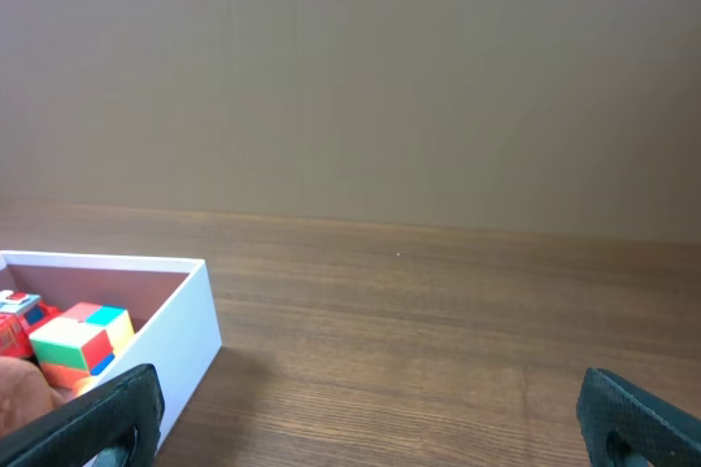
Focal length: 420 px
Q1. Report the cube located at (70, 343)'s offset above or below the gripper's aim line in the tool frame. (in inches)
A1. down: 5.4 inches

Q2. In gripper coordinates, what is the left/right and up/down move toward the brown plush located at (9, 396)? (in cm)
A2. left: 21.7 centimeters; down: 12.1 centimeters

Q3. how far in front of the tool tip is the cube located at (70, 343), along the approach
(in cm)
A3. 17.9 centimeters

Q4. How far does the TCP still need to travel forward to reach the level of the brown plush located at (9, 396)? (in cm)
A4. 11.2 centimeters

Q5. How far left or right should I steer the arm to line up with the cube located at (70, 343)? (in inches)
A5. left: 9.1 inches

